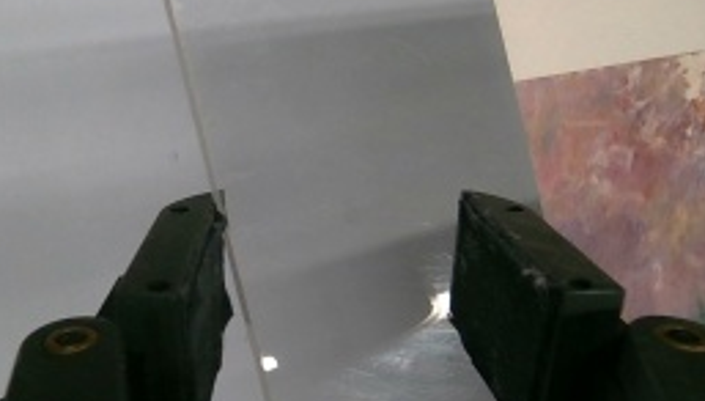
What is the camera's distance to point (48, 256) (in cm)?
16.6

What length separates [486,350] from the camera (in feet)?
0.317

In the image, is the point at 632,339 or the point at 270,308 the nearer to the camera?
the point at 632,339

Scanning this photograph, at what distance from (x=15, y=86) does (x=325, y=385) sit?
13.5cm

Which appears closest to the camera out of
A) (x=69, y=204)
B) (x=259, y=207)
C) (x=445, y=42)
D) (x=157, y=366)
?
(x=157, y=366)

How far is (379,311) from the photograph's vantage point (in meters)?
0.210

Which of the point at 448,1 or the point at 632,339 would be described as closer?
the point at 632,339

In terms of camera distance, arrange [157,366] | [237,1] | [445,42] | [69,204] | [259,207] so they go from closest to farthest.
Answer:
[157,366] < [69,204] < [259,207] < [237,1] < [445,42]

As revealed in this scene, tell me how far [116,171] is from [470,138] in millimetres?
141

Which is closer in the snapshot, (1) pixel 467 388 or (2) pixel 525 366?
(2) pixel 525 366

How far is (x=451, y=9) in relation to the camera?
26.7cm

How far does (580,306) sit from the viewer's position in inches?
3.04

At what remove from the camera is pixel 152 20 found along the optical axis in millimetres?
203

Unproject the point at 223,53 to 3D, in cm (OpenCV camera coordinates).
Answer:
(-4.6, -5.2, 21.2)

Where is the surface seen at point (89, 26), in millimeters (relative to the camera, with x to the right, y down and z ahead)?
(-87, -57, 193)

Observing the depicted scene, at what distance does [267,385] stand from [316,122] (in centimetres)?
9.5

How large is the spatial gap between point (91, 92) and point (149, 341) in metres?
0.137

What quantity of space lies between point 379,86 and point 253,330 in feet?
0.356

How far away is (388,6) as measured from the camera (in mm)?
252

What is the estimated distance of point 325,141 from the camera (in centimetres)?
22.0

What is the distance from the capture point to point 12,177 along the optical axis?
0.553 feet

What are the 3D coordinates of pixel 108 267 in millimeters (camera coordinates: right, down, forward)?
(-74, 20, 173)

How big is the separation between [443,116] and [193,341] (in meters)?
0.189
